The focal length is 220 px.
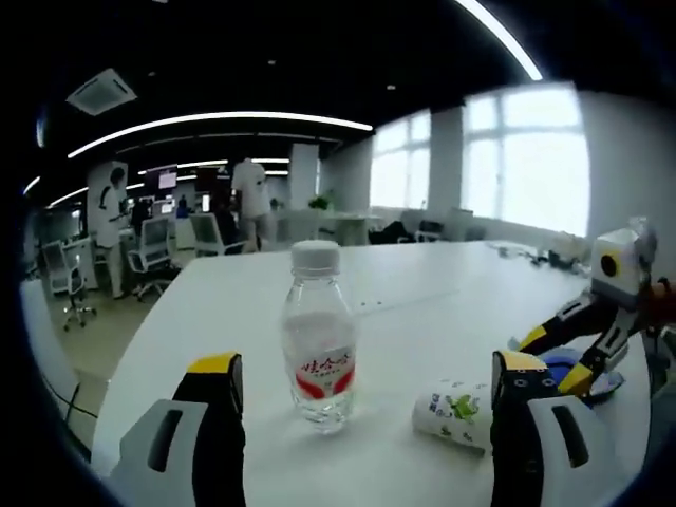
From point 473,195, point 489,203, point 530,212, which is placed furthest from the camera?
point 473,195

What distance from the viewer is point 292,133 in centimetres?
435.8

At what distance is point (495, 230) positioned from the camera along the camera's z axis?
2309 millimetres

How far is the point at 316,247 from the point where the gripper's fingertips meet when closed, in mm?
64

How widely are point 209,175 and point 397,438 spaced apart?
3292mm

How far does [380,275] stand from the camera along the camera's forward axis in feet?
2.160

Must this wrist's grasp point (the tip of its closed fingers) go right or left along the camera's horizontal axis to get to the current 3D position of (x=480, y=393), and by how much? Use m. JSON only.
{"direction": "right", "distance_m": 0.102}

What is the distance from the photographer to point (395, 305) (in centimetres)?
46.2

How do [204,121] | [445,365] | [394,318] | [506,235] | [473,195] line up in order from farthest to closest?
[204,121], [473,195], [506,235], [394,318], [445,365]

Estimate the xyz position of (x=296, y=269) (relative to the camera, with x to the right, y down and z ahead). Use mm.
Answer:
(-41, 6, 138)

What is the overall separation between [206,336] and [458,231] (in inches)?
88.96

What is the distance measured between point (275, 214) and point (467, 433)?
244.0 centimetres

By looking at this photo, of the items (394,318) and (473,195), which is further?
(473,195)

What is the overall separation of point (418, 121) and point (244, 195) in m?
2.987

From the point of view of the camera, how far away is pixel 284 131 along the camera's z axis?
4257 mm

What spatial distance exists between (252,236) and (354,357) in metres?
2.462

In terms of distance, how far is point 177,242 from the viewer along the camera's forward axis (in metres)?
3.676

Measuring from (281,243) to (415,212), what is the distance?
1.840m

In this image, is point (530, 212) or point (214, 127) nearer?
point (530, 212)

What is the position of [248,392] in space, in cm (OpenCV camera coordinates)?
(-13.0, 15.3, 20.4)

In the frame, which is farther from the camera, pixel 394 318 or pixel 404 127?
pixel 404 127

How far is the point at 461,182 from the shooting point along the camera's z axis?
270.2cm

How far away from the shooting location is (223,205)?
78.90 inches

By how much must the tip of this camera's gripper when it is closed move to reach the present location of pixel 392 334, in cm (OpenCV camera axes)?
(5.5, 7.1, 23.1)

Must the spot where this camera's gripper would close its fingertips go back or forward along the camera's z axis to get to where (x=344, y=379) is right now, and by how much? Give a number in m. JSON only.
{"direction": "forward", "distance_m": 0.028}

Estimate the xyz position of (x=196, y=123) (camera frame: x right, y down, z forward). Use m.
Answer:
(-3.415, -2.863, 3.062)

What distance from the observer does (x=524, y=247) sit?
1397mm
